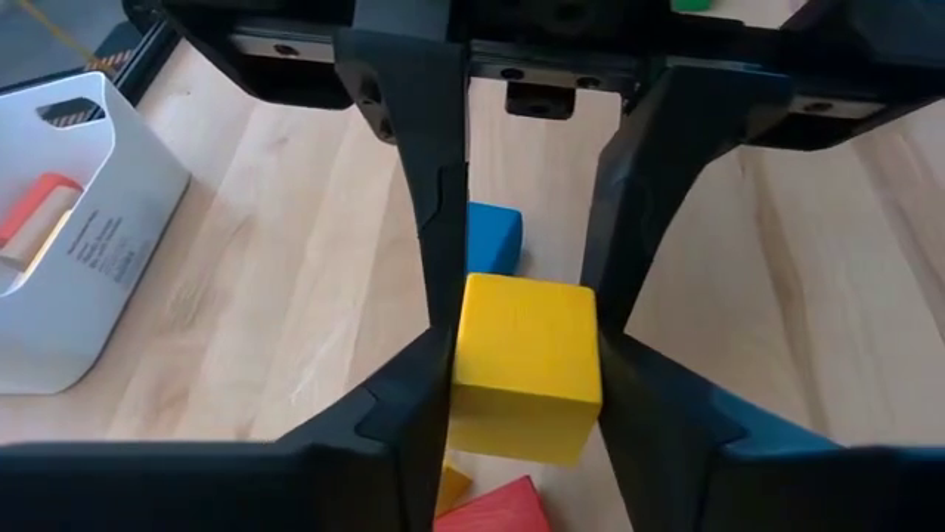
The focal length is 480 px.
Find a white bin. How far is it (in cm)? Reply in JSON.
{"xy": [61, 303], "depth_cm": 26.4}
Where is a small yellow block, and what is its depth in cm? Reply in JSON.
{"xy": [526, 370], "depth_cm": 9.6}
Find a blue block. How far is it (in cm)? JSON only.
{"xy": [493, 238], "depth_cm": 21.5}
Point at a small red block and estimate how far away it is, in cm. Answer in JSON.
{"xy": [507, 510], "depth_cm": 15.8}
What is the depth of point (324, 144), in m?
0.334
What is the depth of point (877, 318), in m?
0.176
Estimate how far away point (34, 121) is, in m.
0.346
